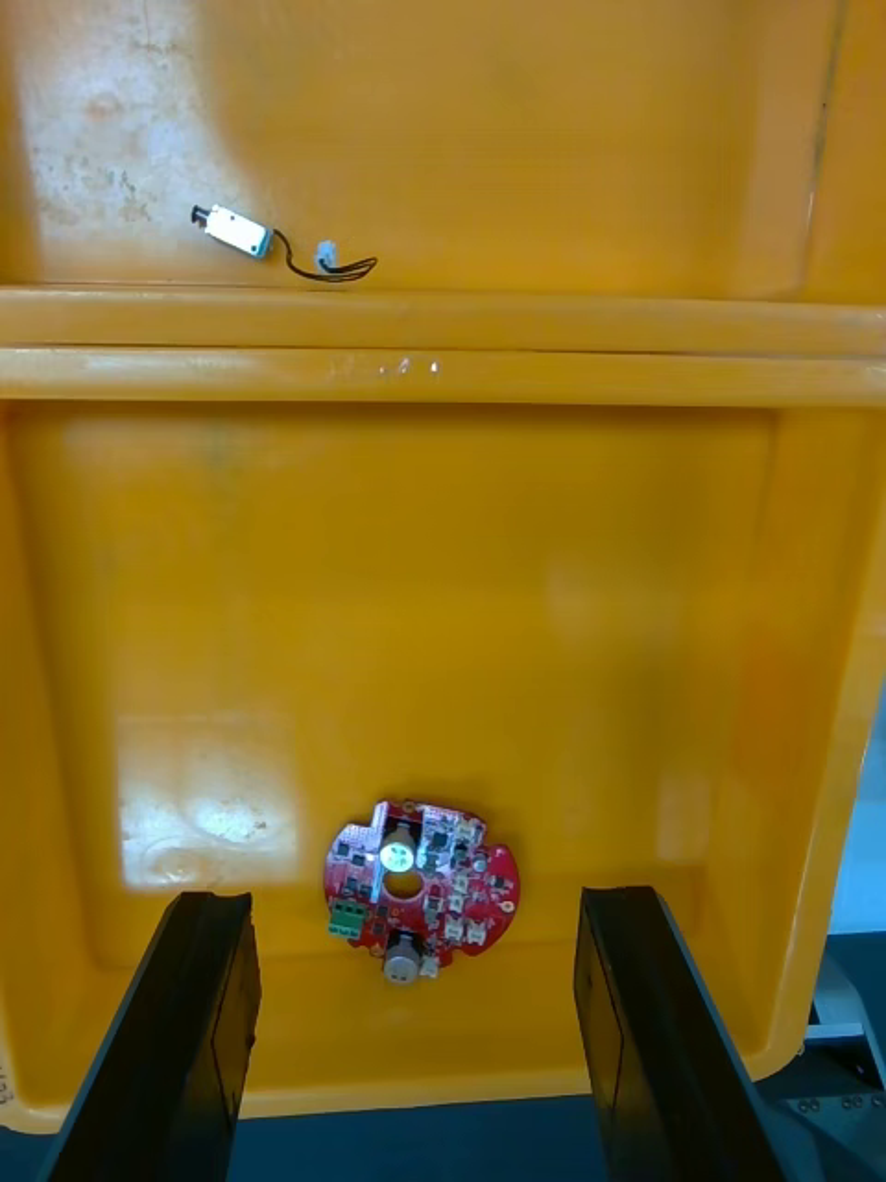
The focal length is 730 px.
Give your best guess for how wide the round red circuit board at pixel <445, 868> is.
About 3.5 inches.
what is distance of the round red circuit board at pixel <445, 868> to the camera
About 13.0 inches.
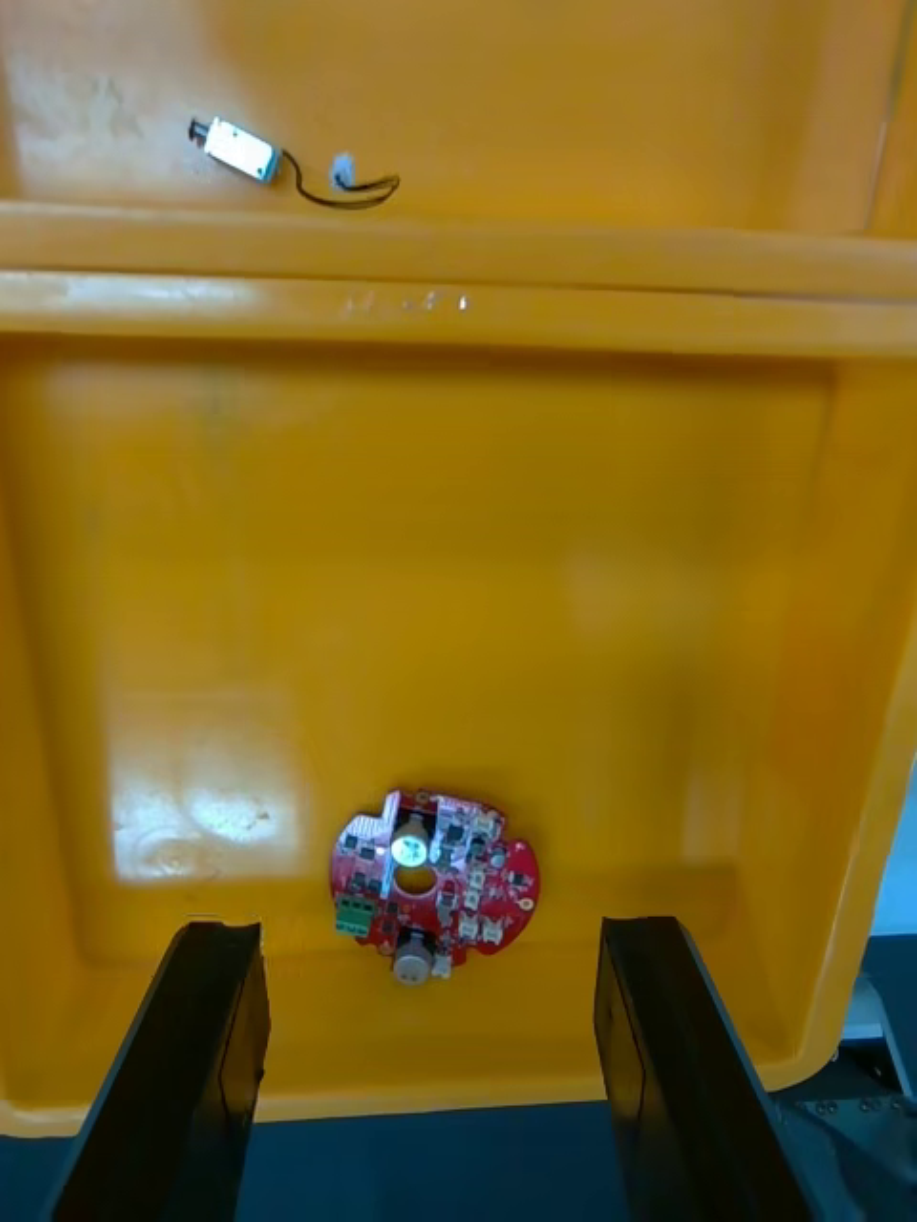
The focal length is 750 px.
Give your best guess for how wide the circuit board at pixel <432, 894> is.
About 3.3 inches.
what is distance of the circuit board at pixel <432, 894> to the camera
About 12.9 inches.
